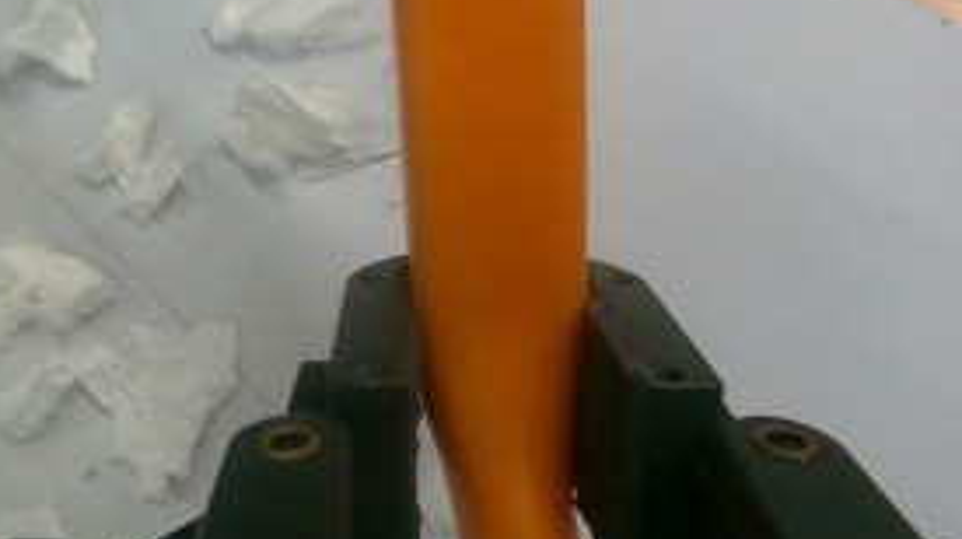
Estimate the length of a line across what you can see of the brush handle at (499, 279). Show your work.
True span ≈ 2.1 cm
Edges: (414, 282), (586, 276)
Span in pixels = √((586 − 414)² + (282 − 276)²) = 172 px
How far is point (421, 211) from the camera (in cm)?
8.9
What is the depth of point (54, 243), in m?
0.245
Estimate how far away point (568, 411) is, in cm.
9.3
